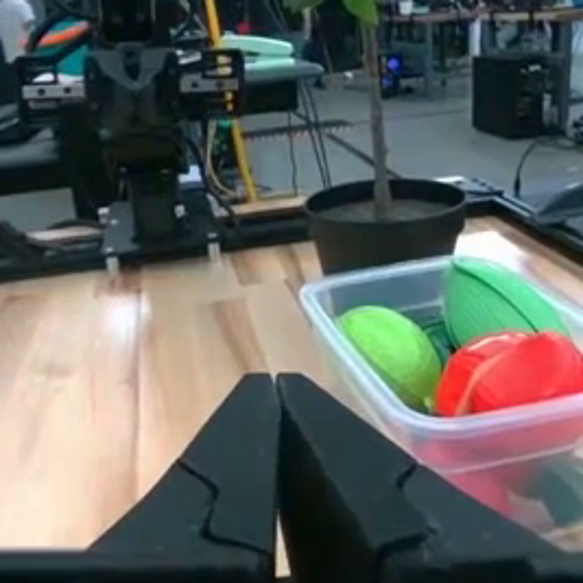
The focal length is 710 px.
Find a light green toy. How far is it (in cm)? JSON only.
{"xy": [494, 304], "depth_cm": 35.4}
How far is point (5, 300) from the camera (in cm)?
69.8
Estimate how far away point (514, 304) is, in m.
0.347
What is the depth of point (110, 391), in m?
0.504
